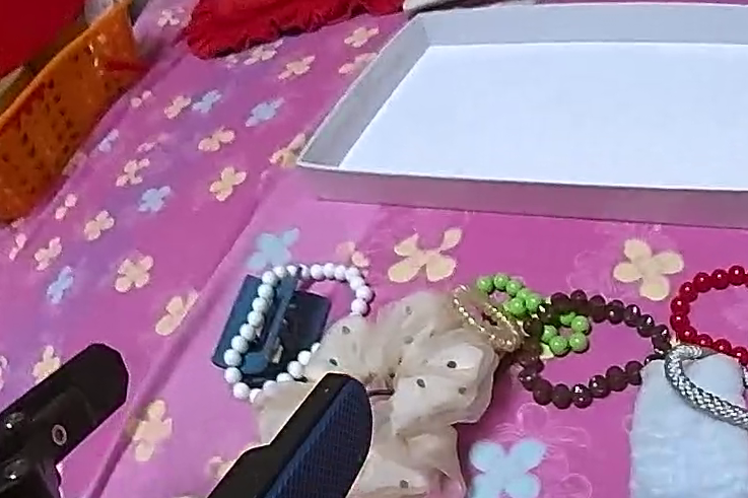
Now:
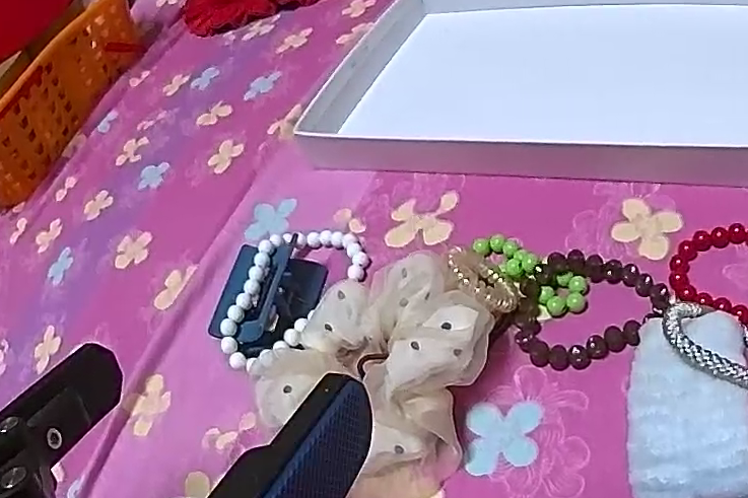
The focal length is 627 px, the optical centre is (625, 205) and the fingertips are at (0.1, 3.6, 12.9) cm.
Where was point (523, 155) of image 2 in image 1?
[525, 194]
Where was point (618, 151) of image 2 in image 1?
[620, 192]
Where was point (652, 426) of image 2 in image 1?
[654, 465]
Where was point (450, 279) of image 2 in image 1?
[454, 317]
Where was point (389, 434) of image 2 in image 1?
[394, 469]
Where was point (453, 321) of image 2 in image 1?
[458, 360]
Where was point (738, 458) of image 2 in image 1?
out of view
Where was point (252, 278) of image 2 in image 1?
[256, 309]
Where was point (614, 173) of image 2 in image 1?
[616, 213]
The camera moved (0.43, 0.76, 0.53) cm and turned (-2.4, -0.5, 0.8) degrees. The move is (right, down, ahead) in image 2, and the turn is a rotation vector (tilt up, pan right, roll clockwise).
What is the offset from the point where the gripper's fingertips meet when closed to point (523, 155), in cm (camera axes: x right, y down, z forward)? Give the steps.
In image 1: (525, 194)
Lens distortion: small
With the camera's turn undone = (525, 194) rotated by (2.4, 0.5, -0.8) degrees = (530, 169)
Parallax in y = 169 - 155 = 14 px
Pixels from centre = 169 - 205 = -36 px
Depth = (focal length × move down - pixels from centre × move ahead) / parallax = (627 × 0.76 - (-36) × 0.53) / 14 = (476.52 - (-19.08)) / 14 = 495.6 / 14 = 35.4 cm
Right of the camera = (x - centre x) × depth / focal length = (523 - 625) × 35.4 / 627 = -5.8 cm
Down from the camera = (y - centre y) × depth / focal length = (155 - 205) × 35.4 / 627 = -2.8 cm
Offset = (right, down, depth) - fingertips = (-5.8, -2.8, 35.4) - (0.1, 3.6, 12.9) = (-5.9, -6.4, 22.5) cm
Between the fingers? no
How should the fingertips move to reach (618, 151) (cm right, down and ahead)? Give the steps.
In image 1: (620, 192)
Lens distortion: small
With the camera's turn undone = (620, 192) rotated by (2.4, 0.5, -0.8) degrees = (625, 166)
Parallax in y = 166 - 151 = 15 px
Pixels from centre = 166 - 205 = -39 px
Depth = (focal length × move down - pixels from centre × move ahead) / parallax = (627 × 0.76 - (-39) × 0.53) / 15 = (476.52 - (-20.67)) / 15 = 497.19 / 15 = 33.1 cm
Right of the camera = (x - centre x) × depth / focal length = (618 - 625) × 33.1 / 627 = -0.4 cm
Down from the camera = (y - centre y) × depth / focal length = (151 - 205) × 33.1 / 627 = -2.9 cm
Offset = (right, down, depth) - fingertips = (-0.4, -2.9, 33.1) - (0.1, 3.6, 12.9) = (-0.5, -6.5, 20.2) cm
Between the fingers? no
